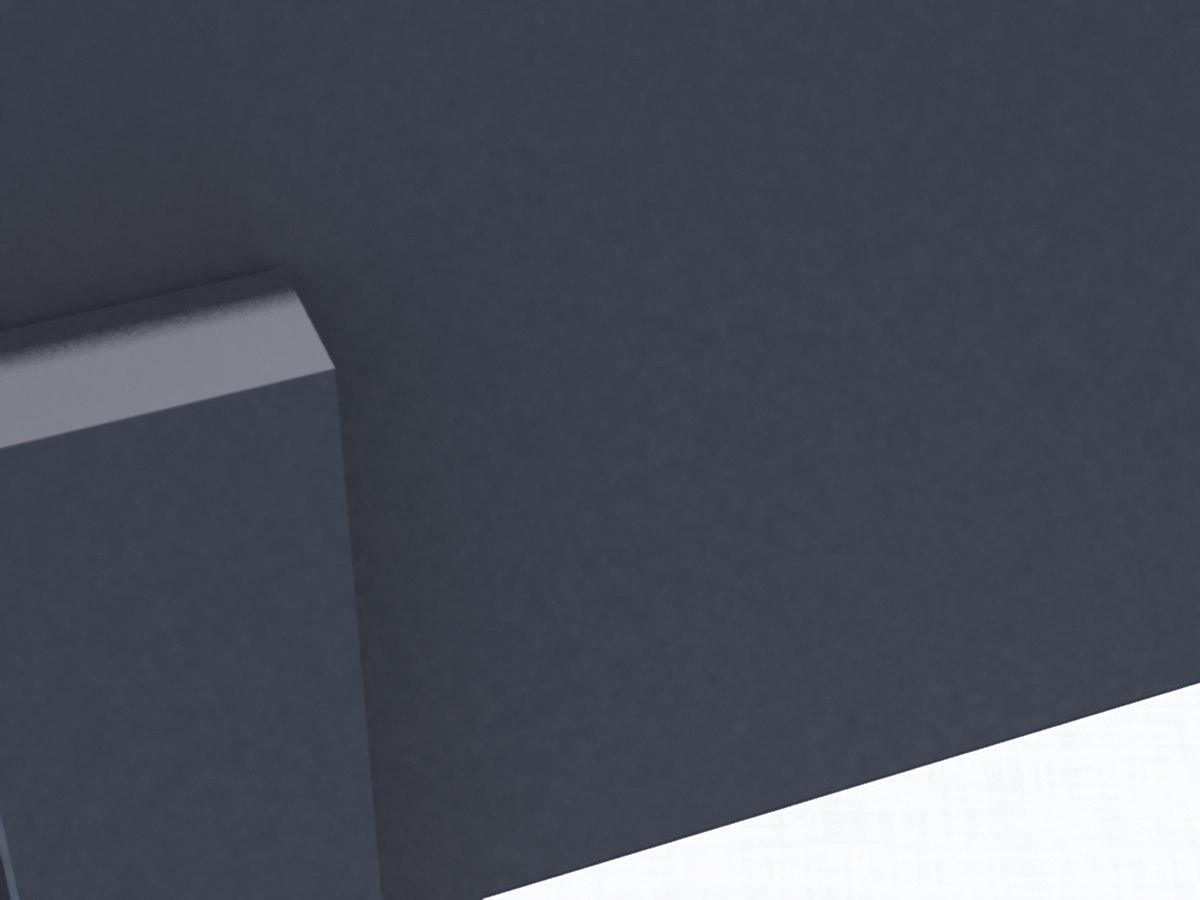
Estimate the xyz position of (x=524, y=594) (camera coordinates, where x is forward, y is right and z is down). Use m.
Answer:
(0.433, -0.012, 0.024)

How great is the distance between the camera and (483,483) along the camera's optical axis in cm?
41.5

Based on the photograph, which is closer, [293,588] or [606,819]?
[293,588]

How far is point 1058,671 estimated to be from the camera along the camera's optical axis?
19.58 inches

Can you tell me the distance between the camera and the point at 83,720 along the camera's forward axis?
0.38 m

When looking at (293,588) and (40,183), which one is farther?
(293,588)

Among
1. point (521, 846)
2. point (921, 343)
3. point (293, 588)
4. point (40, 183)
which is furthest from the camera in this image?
point (521, 846)

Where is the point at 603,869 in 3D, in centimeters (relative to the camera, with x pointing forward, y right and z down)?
(65.7, 0.1, 10.4)

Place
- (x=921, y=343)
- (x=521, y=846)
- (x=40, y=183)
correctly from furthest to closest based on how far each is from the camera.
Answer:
(x=521, y=846) > (x=921, y=343) > (x=40, y=183)

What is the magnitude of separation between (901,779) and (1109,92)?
0.984ft

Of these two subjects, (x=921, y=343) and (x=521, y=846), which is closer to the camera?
(x=921, y=343)

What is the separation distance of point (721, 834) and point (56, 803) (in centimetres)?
30.5

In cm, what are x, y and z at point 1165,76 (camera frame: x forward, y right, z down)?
(41.7, 8.9, -5.9)

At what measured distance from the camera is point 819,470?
44.1 cm

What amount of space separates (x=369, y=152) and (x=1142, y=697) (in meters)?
0.22

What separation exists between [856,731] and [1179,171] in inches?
4.76

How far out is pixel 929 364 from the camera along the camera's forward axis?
0.44 meters

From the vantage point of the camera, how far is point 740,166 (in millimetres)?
396

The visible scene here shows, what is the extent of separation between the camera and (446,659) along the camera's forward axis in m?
0.43

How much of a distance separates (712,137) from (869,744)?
0.475 ft

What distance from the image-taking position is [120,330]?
36.3cm

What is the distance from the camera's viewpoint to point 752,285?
16.18 inches

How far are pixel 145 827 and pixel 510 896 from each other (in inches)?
10.44
